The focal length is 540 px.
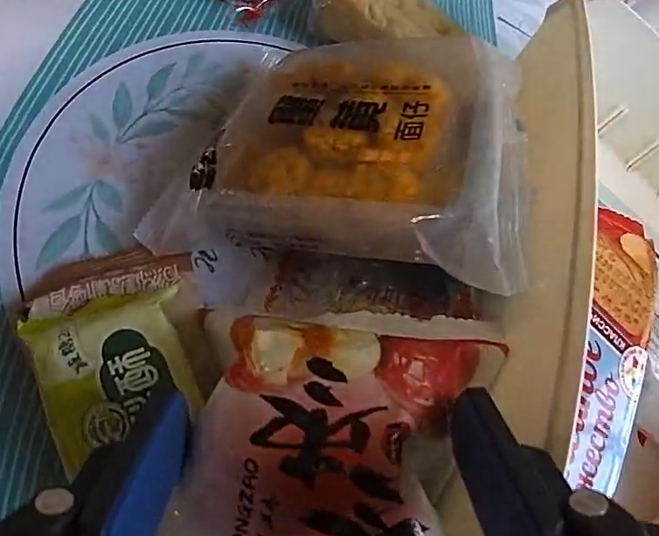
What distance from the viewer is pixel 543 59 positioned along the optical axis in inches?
9.22

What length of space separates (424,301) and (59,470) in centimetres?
13.5

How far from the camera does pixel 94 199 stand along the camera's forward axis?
184 millimetres

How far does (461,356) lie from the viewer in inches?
5.52

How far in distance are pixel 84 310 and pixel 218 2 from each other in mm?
179

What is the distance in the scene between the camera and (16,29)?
0.639ft

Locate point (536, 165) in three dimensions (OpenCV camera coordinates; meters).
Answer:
(0.081, -0.040, 0.196)

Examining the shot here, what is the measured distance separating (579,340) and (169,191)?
0.474 feet

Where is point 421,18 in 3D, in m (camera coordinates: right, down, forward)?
(0.048, -0.128, 0.252)

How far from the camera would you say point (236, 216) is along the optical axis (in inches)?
6.67

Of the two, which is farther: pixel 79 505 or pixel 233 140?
pixel 233 140

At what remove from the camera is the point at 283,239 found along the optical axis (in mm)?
178

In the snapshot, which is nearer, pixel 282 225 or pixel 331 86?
pixel 282 225

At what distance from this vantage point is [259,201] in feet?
0.538

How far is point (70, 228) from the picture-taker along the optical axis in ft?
0.578

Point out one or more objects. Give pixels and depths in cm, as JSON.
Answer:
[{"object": "cream bin", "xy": [564, 145], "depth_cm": 17.8}, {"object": "orange cracker packet", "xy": [345, 154], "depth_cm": 16.4}, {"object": "green packet", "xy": [109, 364], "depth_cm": 13.6}, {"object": "leaf-patterned plate", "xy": [92, 145], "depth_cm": 19.1}]

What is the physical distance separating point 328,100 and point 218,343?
9.6cm

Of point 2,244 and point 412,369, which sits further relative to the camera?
point 2,244
